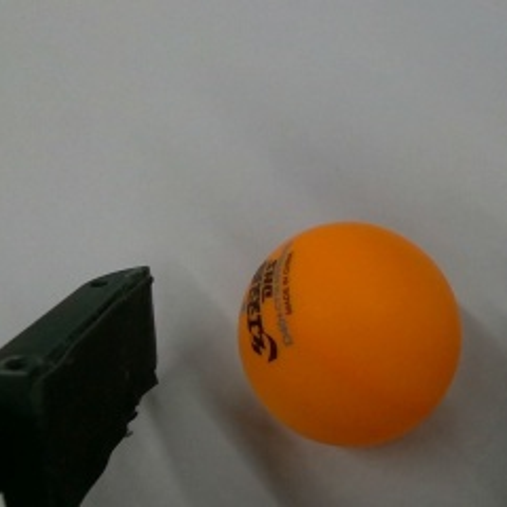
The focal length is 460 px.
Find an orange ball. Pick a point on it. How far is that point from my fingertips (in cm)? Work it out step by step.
Where the fingertips would meet: pixel (346, 280), depth: about 11.2 cm
Orange ball: pixel (349, 317), depth: about 7.0 cm
Ahead = object depth - fingertip depth = 7.0 - 11.2 = -4.2 cm
Right of the fingertips: about -0.3 cm
Down from the fingertips: about 0.3 cm
Distance = sqrt(ahead^2 + right^2 + down^2) = sqrt((-4.2)^2 + (-0.3)^2 + 0.3^2) = 4.2 cm
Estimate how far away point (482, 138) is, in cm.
13.0
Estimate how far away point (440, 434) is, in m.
0.096
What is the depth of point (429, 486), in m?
0.091
